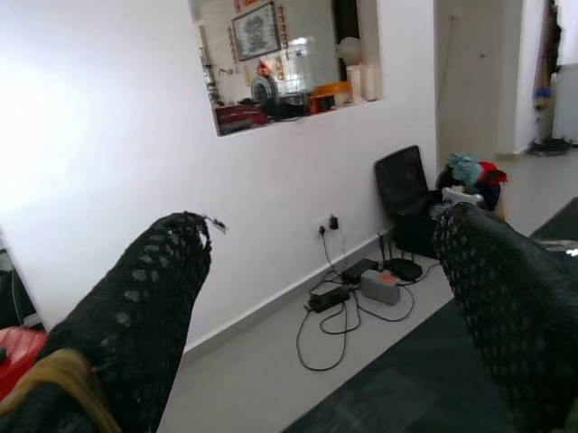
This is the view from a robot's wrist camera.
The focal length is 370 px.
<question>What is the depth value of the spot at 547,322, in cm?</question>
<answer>The spot at 547,322 lies at roughly 6.0 cm from the camera.</answer>
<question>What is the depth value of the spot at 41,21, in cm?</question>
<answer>The spot at 41,21 lies at roughly 89.3 cm from the camera.</answer>
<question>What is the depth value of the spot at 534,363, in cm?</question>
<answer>The spot at 534,363 lies at roughly 6.3 cm from the camera.</answer>
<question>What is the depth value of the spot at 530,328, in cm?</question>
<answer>The spot at 530,328 lies at roughly 6.3 cm from the camera.</answer>
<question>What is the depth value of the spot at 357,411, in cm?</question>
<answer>The spot at 357,411 lies at roughly 29.9 cm from the camera.</answer>
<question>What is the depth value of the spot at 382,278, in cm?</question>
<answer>The spot at 382,278 lies at roughly 143.3 cm from the camera.</answer>
